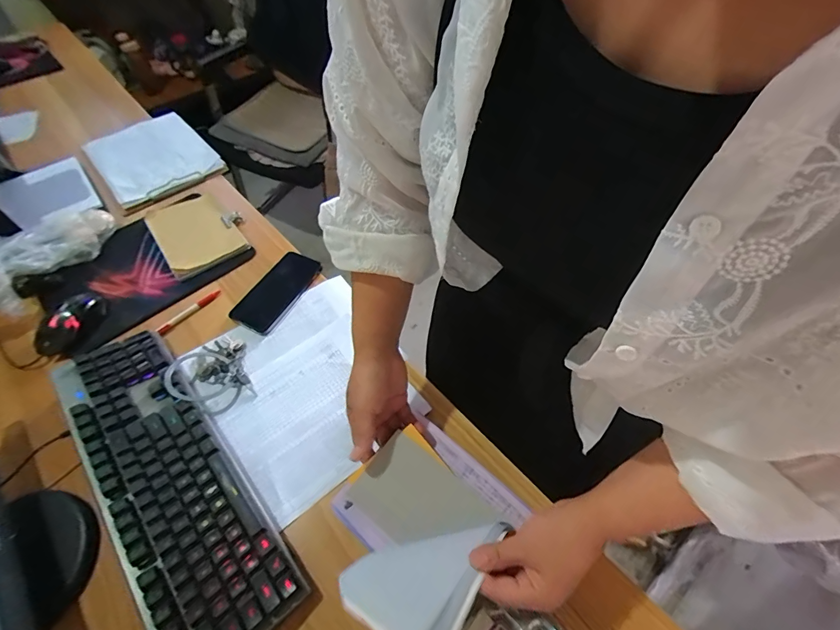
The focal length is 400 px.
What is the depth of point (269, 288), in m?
0.65
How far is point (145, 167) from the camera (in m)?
0.87
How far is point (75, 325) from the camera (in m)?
0.60
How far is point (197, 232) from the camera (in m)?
0.72
